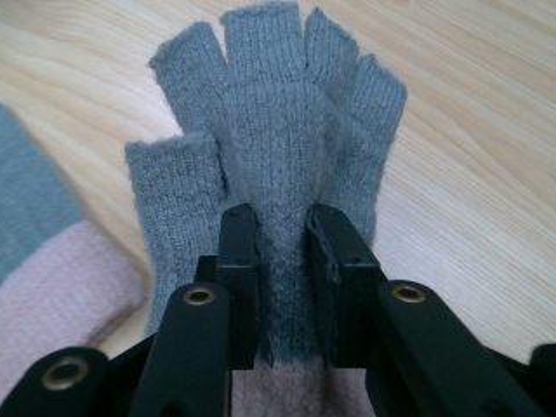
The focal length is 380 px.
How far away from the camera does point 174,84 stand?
0.130 m

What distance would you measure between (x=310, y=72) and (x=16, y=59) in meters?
0.209

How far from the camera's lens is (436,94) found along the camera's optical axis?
23.7 centimetres

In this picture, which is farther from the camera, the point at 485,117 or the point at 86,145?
the point at 485,117

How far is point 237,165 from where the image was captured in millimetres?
111

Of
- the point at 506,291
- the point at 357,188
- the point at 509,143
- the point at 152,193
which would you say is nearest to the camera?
the point at 152,193

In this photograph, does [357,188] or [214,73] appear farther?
[357,188]

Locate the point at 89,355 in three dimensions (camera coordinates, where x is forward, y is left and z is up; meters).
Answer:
(0.058, 0.030, -0.024)

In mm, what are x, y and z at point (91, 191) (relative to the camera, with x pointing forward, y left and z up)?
(197, 102, 9)

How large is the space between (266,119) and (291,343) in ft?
0.199

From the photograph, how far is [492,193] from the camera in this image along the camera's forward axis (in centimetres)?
21.7

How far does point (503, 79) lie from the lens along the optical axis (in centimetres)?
24.5

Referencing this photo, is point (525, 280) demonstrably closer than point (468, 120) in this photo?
Yes

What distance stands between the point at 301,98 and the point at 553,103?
0.210m

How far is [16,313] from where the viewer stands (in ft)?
0.523

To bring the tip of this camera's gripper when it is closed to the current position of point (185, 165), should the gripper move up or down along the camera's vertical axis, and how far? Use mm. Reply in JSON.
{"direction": "up", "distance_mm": 22}

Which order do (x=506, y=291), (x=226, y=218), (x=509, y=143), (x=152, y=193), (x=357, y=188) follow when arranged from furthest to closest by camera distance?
(x=509, y=143) → (x=506, y=291) → (x=357, y=188) → (x=152, y=193) → (x=226, y=218)

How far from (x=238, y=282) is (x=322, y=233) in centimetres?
2.5

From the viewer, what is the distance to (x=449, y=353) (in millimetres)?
57

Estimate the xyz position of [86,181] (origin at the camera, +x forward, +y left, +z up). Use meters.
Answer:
(0.198, 0.105, 0.015)

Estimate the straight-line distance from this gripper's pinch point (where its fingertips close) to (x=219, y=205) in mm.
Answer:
24

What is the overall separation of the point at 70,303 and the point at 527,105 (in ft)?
0.906

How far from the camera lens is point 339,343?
3.12 inches

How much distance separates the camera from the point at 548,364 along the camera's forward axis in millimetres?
60

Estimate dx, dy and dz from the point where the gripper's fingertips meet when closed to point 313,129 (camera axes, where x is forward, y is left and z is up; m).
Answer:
(-0.006, -0.010, 0.031)

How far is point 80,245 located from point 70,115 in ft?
0.284

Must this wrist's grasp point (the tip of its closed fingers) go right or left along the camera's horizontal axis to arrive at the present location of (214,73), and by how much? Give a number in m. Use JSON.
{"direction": "left", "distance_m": 0.021}
